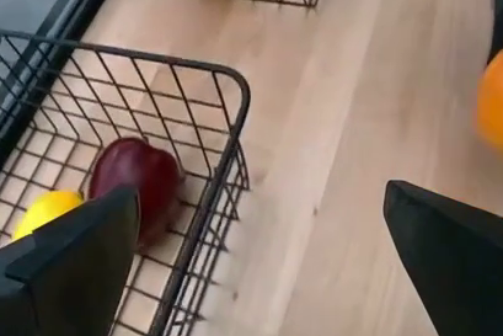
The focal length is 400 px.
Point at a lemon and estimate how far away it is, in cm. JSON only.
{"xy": [55, 202], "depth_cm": 29.3}
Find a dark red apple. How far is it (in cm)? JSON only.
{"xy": [132, 164], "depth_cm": 28.0}
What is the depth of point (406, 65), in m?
0.331
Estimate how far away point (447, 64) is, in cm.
32.2
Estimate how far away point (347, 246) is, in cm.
27.8
